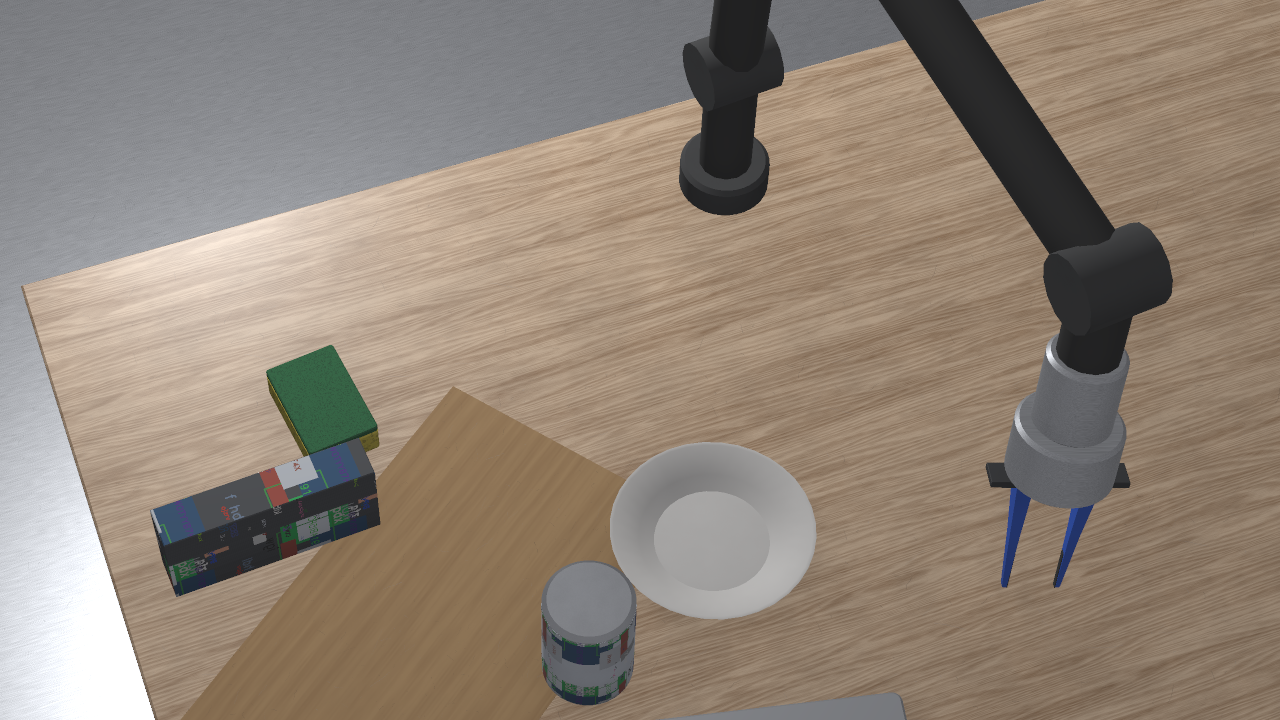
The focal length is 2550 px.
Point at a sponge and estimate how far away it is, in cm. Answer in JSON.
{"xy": [321, 402], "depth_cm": 216.0}
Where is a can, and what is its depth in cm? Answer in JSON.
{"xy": [588, 632], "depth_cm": 195.1}
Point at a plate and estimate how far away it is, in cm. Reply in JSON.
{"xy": [713, 530], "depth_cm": 213.0}
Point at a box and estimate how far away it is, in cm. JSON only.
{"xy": [266, 517], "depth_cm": 204.7}
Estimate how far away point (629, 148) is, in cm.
237.2
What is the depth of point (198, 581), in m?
2.08
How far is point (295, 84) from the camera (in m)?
3.62
